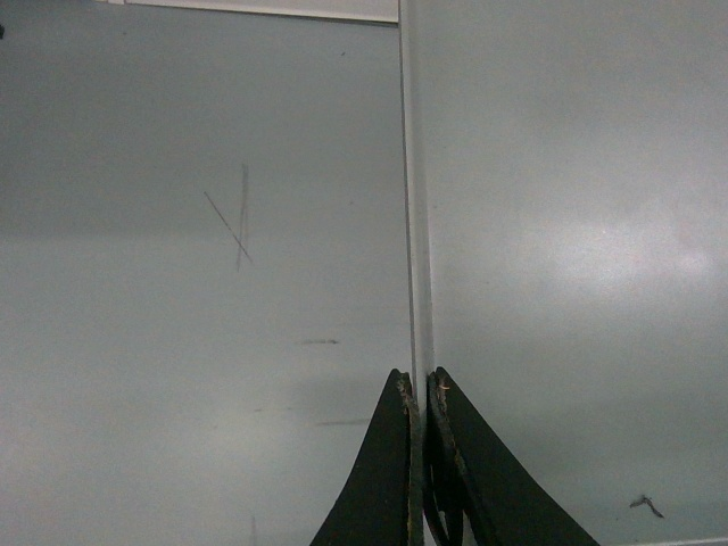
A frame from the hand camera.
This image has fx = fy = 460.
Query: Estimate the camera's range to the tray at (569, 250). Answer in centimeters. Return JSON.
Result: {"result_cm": 11.9}
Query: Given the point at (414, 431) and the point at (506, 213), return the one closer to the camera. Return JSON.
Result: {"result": "point at (414, 431)"}
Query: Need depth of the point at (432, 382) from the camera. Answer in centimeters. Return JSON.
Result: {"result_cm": 8.9}
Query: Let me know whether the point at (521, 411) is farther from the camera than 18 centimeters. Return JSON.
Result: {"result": false}
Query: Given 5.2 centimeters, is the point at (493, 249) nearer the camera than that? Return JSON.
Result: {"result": false}
